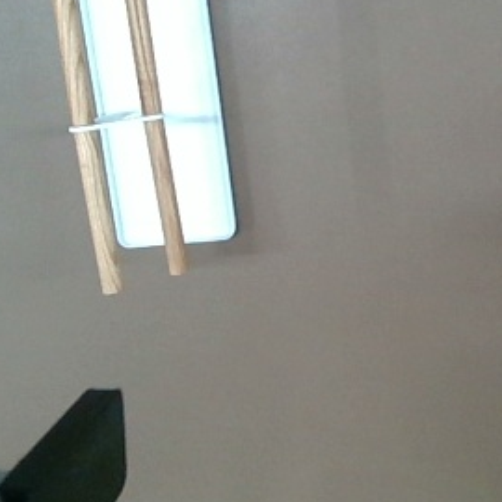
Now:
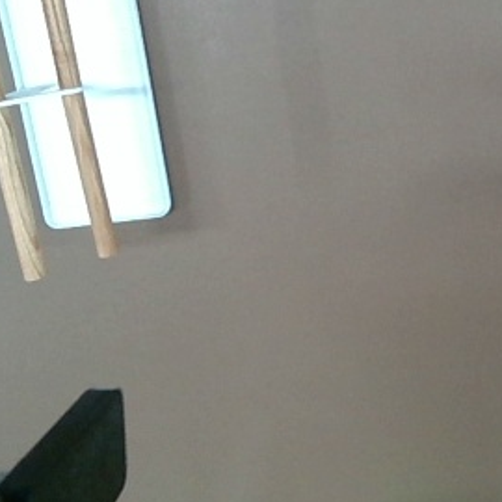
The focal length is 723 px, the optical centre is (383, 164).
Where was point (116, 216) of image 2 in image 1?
[187, 237]
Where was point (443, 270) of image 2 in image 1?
[495, 300]
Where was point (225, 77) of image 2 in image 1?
[292, 108]
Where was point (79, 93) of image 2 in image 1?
[159, 120]
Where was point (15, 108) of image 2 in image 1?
[99, 132]
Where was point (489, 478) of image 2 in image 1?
out of view
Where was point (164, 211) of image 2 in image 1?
[230, 233]
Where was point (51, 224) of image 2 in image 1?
[124, 243]
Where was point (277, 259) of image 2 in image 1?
[335, 284]
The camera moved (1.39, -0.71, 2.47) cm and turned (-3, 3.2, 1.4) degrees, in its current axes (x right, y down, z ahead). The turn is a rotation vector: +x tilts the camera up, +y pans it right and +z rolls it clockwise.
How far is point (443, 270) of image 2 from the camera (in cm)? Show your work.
Match in image 1: (495, 300)
Lens distortion: small
With the camera's turn undone = (495, 300) rotated by (3, -3.2, -1.4) degrees = (456, 258)
Disparity in x = 456 - 443 = 13 px
Pixels from centre = 456 - 383 = 73 px
Depth = (focal length × move right - pixels from centre × move ahead) / disparity = (723 × 1.39 - 73 × 2.47) / 13 = (1004.97 - 180.31) / 13 = 824.66 / 13 = 63.4 cm
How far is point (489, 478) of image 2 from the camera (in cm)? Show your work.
Match in image 1: out of view, so can't triangulate
Depth ≈ 68.7 cm
